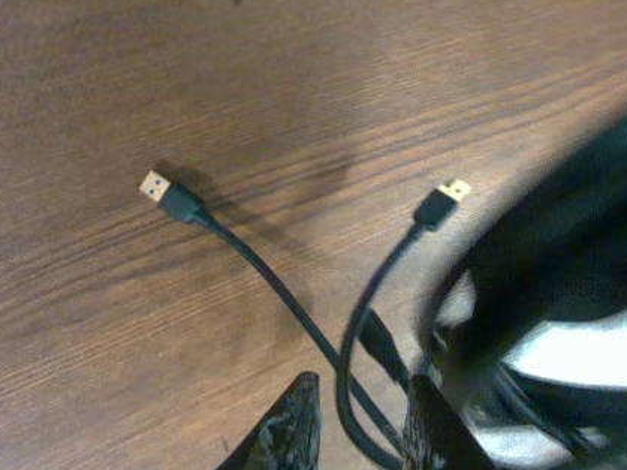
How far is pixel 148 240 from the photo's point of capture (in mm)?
263

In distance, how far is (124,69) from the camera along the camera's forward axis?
0.266 meters

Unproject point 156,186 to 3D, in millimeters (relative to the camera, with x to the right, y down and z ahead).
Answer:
(-80, -25, 262)

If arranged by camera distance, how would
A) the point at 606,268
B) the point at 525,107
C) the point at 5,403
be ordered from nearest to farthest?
1. the point at 606,268
2. the point at 5,403
3. the point at 525,107

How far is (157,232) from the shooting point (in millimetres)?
264

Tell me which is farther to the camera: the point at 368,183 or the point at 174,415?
the point at 368,183

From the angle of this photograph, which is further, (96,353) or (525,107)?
(525,107)

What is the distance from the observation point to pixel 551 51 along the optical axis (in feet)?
1.053

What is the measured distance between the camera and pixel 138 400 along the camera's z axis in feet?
0.849

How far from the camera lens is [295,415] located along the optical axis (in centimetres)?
7.5

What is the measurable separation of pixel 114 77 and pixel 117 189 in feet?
0.193

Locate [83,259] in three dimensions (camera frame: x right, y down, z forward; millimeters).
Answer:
(-113, 12, 257)

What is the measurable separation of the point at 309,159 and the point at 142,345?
13.2 centimetres

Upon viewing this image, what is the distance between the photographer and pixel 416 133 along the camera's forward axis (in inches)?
11.68

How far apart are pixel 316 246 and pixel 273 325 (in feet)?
0.164

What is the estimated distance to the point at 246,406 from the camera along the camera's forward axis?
0.269 m

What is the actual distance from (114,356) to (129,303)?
27 millimetres

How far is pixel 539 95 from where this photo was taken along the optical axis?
0.317 meters

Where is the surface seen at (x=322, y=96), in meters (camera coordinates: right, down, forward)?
(0.006, -0.082, 0.286)

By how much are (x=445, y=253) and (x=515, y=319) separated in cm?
18.8

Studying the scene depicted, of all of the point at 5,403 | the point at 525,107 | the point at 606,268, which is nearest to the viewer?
the point at 606,268

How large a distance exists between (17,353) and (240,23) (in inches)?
8.04

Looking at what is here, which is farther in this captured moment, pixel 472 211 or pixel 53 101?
pixel 472 211
